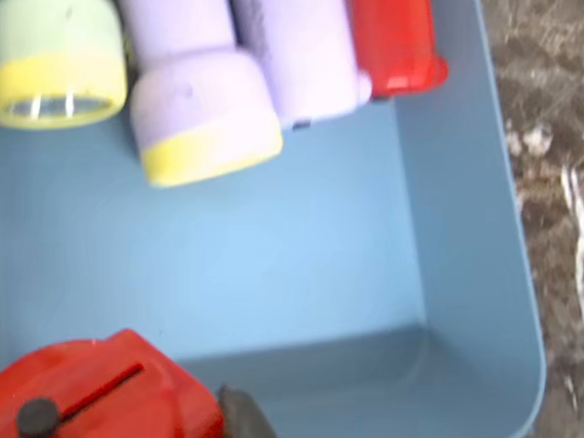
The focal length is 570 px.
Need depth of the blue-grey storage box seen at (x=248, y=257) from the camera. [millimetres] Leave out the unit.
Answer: 229
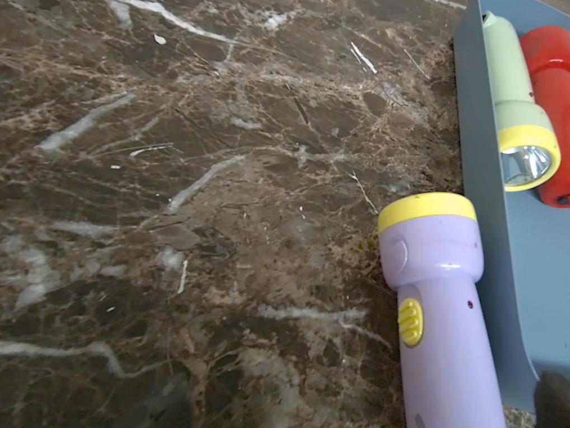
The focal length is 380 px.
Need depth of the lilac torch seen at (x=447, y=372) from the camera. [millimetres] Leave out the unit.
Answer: 132
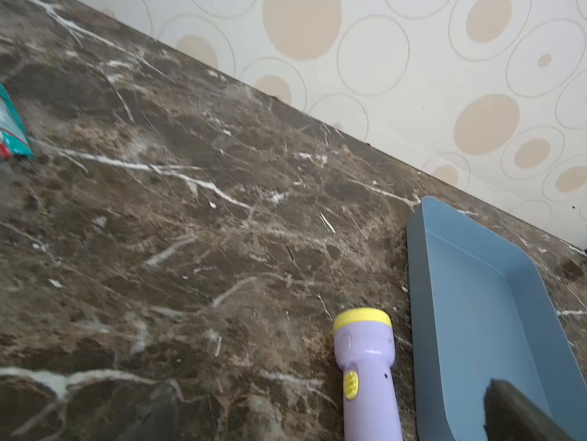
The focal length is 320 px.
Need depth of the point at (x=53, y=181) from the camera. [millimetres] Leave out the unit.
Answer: 253
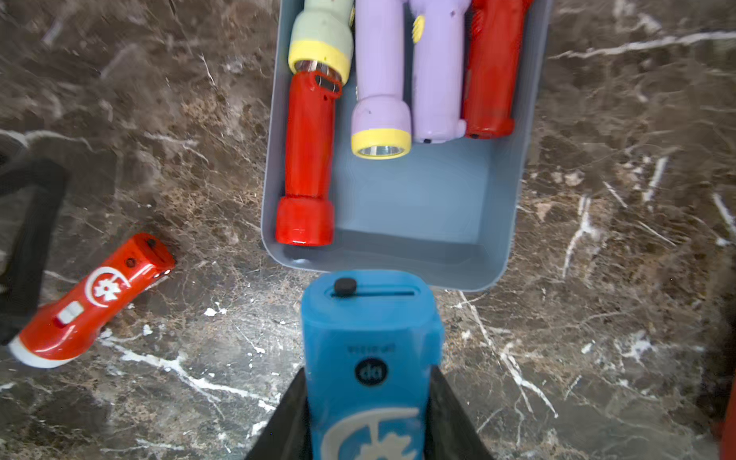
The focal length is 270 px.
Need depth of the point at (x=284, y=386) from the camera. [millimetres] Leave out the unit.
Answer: 258
